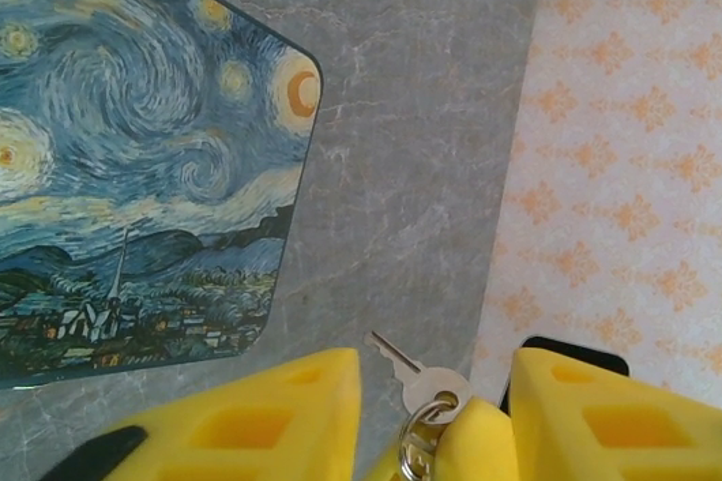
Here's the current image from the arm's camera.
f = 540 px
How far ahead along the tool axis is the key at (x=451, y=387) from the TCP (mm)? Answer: I'd say 12 mm.
